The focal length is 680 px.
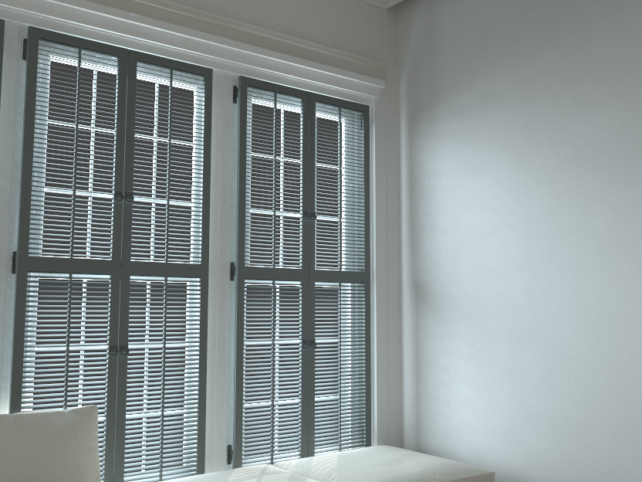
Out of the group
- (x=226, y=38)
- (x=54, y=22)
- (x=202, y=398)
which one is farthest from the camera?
(x=226, y=38)

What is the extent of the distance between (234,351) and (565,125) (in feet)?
6.26

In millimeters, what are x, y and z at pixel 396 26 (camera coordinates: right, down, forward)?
(458, -1304, 4168)

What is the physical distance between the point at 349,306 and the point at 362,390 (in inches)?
18.6

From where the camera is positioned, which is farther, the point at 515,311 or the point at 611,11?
the point at 515,311

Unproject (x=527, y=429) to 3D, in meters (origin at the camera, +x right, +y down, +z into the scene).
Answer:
(0.98, 0.89, 3.26)

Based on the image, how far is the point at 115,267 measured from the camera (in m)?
2.97

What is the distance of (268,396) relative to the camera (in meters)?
3.40

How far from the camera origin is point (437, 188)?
12.5ft

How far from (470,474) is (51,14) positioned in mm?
2756

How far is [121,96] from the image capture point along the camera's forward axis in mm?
3048

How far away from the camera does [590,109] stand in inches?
122

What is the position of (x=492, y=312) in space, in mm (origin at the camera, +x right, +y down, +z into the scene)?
(864, 359, 3466)

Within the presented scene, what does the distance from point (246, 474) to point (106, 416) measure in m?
0.65

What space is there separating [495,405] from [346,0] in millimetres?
2375

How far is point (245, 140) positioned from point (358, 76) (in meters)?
0.88

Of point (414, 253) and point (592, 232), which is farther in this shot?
point (414, 253)

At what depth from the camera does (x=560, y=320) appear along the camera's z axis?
10.4ft

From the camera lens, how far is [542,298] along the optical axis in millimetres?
3240

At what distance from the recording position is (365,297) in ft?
12.5

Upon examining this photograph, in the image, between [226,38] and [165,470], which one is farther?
[226,38]

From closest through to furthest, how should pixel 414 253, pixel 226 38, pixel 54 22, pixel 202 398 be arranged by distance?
pixel 54 22 → pixel 202 398 → pixel 226 38 → pixel 414 253

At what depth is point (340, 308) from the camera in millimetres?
3711
